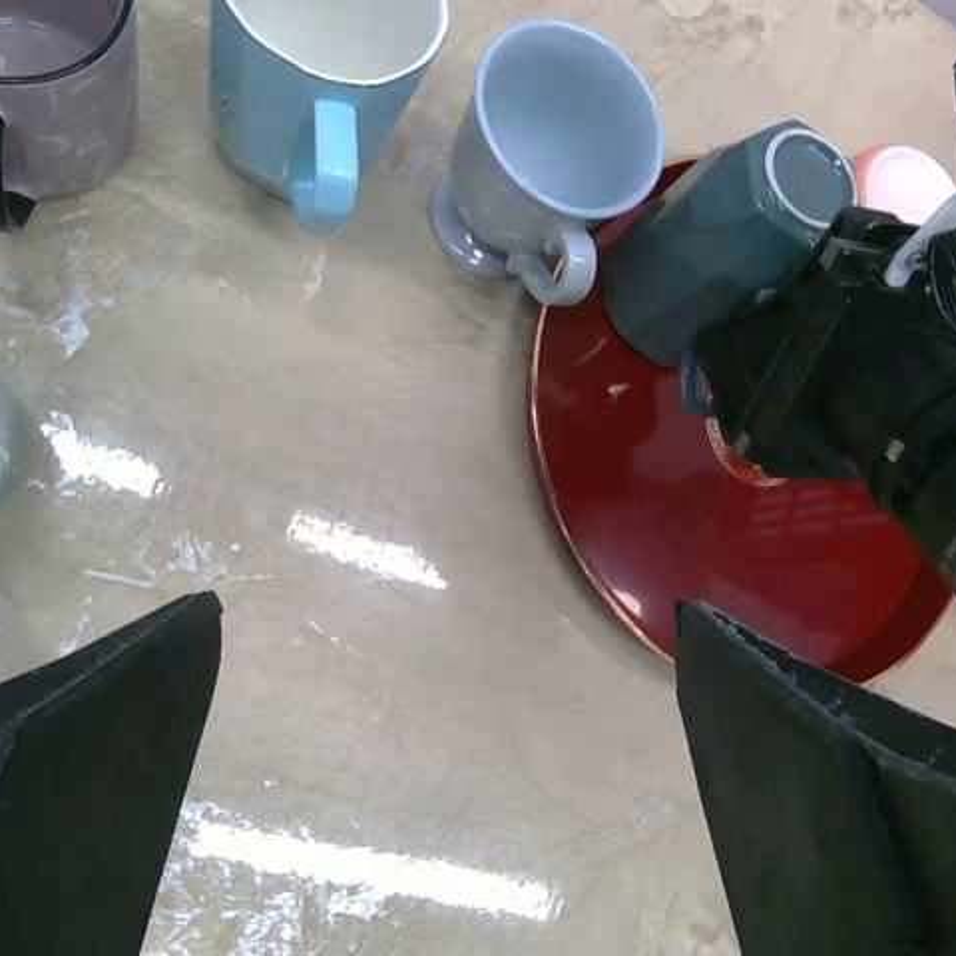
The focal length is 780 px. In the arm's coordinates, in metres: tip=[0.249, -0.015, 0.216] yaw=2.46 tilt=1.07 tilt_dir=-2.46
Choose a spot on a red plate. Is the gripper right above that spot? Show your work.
Red plate: at (674, 538)
Going straight down, the gripper lands at: (299, 624)
Error right in the image ≈ 0.190 m
Error up in the image ≈ 0.045 m
Image right, in the arm's axes = (cos(yaw), sin(yaw)) = (cos(2.46), sin(2.46)) = (-0.777, 0.630)
Image up, in the arm's axes = (-sin(yaw), cos(yaw)) = (-0.630, -0.777)
Move = error right * image right + error up * image up = 0.190 * (-0.777, 0.630) + 0.045 * (-0.630, -0.777) = (-0.176, 0.085) m
New position = tip + move = (0.249, -0.015) + (-0.176, 0.085) = (0.073, 0.070) m
Length of the move = sqrt((-0.176)^2 + 0.085^2) = 0.195 m
Lined up (within 0.02 m)? 0.195 >= 0.02, so no
